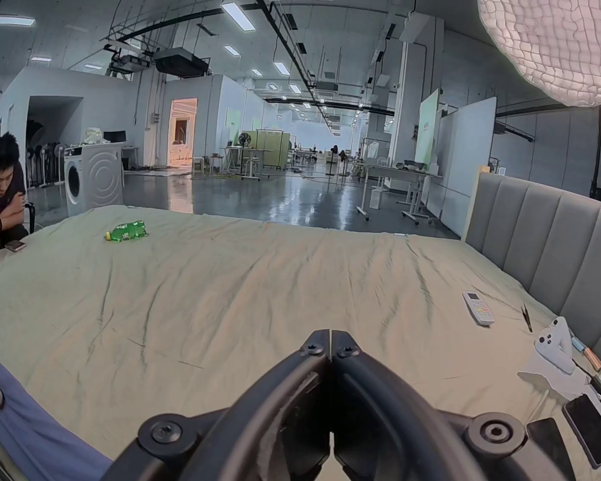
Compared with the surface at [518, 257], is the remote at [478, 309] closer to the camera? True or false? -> True
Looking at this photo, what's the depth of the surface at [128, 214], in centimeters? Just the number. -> 99.7
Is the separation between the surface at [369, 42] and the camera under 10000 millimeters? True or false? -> True
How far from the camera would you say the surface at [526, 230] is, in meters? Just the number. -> 0.555
